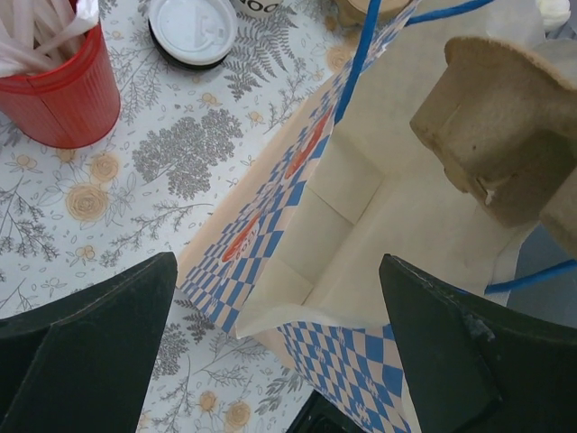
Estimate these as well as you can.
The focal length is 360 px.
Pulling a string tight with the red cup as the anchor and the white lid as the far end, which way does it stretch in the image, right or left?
right

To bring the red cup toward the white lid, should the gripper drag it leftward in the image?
no

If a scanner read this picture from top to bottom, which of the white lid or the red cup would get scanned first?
the white lid

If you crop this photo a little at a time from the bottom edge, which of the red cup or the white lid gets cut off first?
the red cup

